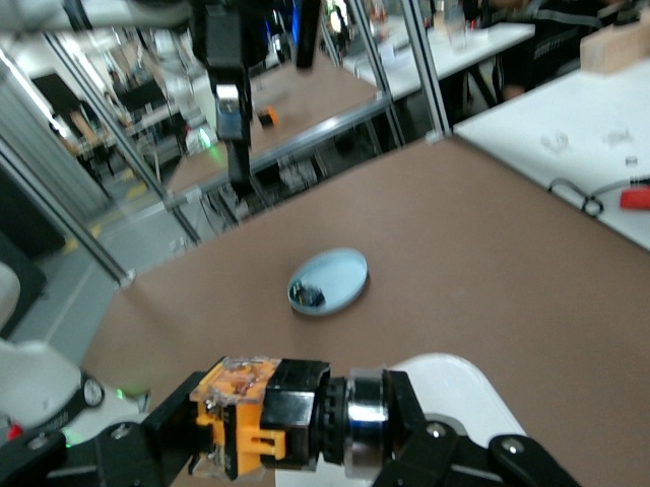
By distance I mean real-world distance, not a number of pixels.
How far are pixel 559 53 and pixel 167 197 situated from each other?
2.116 m

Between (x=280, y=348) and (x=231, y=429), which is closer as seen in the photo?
(x=231, y=429)

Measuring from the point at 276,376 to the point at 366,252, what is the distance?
0.783 m

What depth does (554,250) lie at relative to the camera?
691 millimetres

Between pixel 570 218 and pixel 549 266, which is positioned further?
pixel 570 218

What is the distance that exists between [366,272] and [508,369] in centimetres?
33.5

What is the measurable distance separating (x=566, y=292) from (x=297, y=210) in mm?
790

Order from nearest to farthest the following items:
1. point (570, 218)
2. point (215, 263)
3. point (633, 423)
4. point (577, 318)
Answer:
point (633, 423) → point (577, 318) → point (570, 218) → point (215, 263)

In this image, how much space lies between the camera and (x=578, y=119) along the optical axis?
3.279ft

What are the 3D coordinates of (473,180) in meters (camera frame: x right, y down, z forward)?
(0.361, -0.161, 0.968)

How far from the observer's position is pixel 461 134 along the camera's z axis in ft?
3.908

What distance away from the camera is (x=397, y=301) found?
0.740 m

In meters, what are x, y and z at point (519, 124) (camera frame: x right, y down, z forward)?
(0.542, -0.342, 1.103)

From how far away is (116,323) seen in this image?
1109mm

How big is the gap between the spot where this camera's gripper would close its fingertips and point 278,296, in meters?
0.749

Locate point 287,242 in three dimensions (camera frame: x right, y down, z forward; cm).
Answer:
(-10.9, -0.6, 108.1)

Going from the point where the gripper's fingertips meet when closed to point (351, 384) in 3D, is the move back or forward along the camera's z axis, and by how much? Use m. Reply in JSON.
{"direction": "back", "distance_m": 0.033}

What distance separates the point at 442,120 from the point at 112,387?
1.150m

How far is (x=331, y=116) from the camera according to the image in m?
1.881

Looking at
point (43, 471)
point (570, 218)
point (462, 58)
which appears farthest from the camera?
point (462, 58)

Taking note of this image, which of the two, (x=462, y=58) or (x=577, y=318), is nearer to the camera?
(x=577, y=318)

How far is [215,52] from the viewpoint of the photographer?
1.206 feet

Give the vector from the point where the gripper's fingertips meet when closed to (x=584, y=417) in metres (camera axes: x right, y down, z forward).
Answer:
(0.319, 0.147, 0.303)

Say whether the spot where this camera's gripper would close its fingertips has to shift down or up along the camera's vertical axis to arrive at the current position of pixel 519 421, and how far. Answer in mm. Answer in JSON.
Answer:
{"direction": "down", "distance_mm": 163}

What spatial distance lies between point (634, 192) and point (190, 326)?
0.967 meters

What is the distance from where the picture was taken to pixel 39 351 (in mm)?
611

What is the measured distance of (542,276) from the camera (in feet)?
2.154
